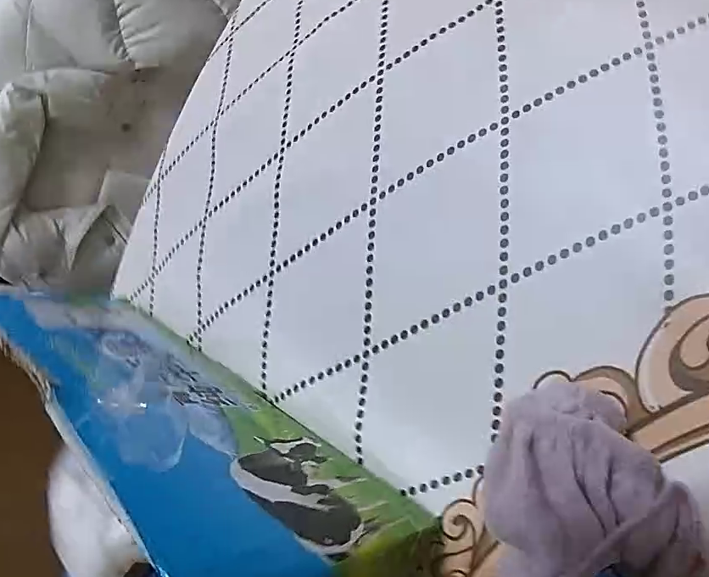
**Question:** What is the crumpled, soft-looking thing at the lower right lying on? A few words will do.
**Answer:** the white patterned surface

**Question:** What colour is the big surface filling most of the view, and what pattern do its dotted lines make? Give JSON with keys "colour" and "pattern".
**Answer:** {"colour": "white", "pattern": "diamonds"}

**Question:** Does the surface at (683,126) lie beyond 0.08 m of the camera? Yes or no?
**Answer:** yes

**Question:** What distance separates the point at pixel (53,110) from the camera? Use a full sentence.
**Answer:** The point at pixel (53,110) sits 0.679 m from the camera.

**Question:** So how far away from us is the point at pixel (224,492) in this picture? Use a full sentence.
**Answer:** Looking through the camera, the point at pixel (224,492) is about 0.143 m away.

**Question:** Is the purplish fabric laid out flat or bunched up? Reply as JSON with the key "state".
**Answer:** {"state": "bunched up"}

